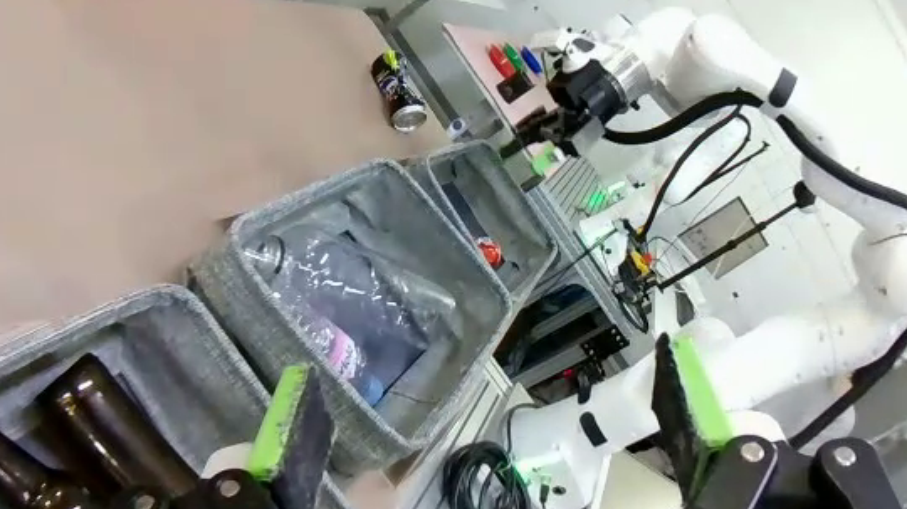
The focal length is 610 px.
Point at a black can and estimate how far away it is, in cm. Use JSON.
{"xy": [405, 110], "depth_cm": 91.7}
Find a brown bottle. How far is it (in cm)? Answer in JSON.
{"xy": [84, 404], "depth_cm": 28.8}
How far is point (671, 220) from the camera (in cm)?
262.5
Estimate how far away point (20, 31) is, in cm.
42.2
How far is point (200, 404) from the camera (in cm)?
37.5
